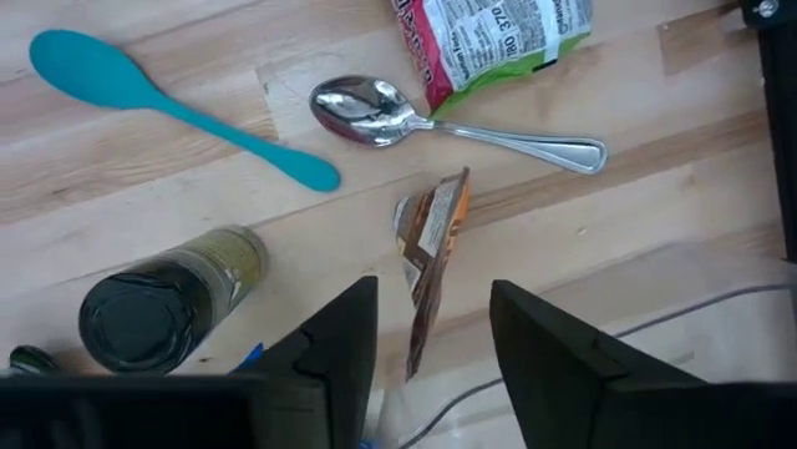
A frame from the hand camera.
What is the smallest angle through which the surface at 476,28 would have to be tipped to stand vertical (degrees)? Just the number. 88
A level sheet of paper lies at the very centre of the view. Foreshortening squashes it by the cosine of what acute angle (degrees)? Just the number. 10
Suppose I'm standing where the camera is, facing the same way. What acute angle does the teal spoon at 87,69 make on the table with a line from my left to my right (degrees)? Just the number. 22
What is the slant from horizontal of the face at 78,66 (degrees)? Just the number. 20
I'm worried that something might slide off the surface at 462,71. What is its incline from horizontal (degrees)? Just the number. 36
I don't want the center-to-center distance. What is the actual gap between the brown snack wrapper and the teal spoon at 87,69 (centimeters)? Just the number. 3.8
